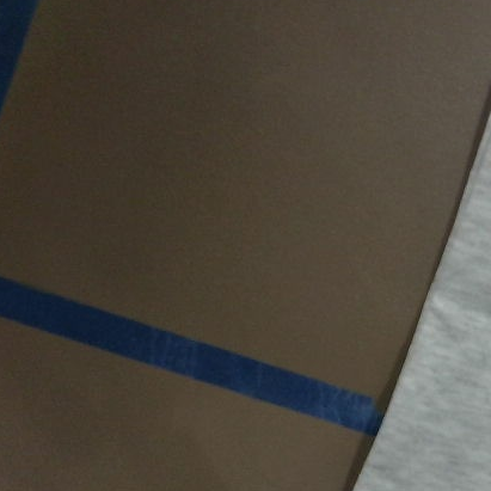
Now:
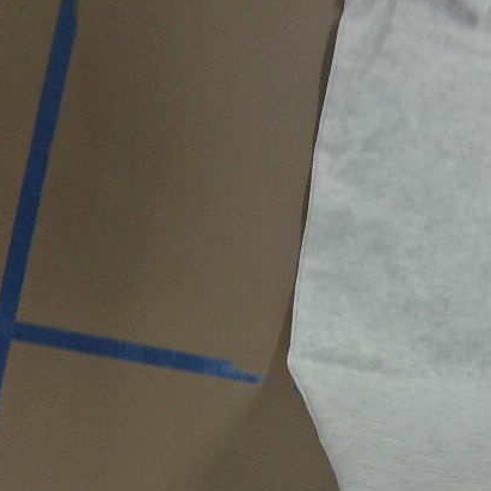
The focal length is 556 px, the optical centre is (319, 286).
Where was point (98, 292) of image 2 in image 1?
[124, 223]
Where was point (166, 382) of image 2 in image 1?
[237, 428]
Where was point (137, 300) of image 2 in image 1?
[200, 251]
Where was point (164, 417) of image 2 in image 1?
out of view
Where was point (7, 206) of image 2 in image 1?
out of view
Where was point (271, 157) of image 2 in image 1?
out of view
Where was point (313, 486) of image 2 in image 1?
out of view
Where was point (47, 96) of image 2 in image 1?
out of view
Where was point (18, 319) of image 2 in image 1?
out of view
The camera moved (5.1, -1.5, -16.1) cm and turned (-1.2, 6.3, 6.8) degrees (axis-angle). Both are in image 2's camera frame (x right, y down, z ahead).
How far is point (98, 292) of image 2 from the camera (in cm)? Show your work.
Same point in image 1: (124, 223)
Lens distortion: small
With the camera's turn undone = (124, 223) rotated by (1.2, -6.3, -6.8) degrees = (45, 236)
Shift in y = 236 − 292 = -56 px
Pixels from centre = 236 − 286 = -50 px
Depth = (focal length × move down − pixels from centre × move ahead) ÷ shift = (556 × (-1.5) − (-50) × (-16.1)) ÷ (-56) = (-834 − 805) ÷ (-56) = -1639 ÷ (-56) = 29.3 cm
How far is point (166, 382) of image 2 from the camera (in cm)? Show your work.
Same point in image 1: (237, 428)
Lens distortion: small
With the camera's turn undone = (237, 428) rotated by (1.2, -6.3, -6.8) degrees = (191, 431)
Shift in y = 431 − 382 = 49 px
Pixels from centre = 431 − 286 = 145 px
Depth = (focal length × move down − pixels from centre × move ahead) ÷ shift = (556 × (-1.5) − 145 × (-16.1)) ÷ 49 = (-834 − (-2334.5)) ÷ 49 = 1500.5 ÷ 49 = 30.6 cm
